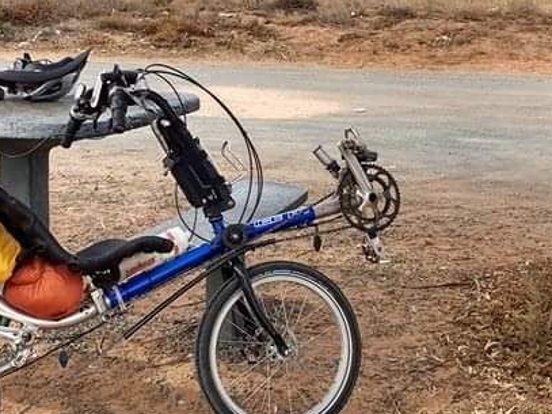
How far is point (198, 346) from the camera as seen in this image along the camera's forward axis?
333 cm

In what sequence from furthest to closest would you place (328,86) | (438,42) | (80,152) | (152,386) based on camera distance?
(438,42), (328,86), (80,152), (152,386)

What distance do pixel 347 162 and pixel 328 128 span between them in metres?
6.88

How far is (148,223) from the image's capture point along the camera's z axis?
639 cm

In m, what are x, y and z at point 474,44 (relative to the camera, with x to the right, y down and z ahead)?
(3.36, -2.77, 17.62)

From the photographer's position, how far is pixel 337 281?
205 inches

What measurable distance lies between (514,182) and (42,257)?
5.06 meters

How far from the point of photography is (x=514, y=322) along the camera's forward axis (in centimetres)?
430

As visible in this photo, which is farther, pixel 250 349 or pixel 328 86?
pixel 328 86

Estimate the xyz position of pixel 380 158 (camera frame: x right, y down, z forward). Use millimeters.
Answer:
(857, -402, 8511)

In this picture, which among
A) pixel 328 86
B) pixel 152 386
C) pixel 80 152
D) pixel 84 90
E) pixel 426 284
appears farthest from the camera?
pixel 328 86

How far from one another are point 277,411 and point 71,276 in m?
0.92

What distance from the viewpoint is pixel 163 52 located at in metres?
17.2

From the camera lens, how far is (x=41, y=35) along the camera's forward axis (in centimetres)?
1885

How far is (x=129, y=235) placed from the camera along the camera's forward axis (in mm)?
6081

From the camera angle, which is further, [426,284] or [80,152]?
[80,152]

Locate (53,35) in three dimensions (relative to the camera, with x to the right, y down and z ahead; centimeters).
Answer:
(-409, -314, 1890)

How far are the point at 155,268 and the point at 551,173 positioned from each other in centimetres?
523

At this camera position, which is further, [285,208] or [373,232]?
[285,208]

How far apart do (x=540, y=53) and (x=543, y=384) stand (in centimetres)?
1382

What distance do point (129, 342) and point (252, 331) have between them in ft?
3.41

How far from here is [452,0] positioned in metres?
32.0

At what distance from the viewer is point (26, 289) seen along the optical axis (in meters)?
3.22
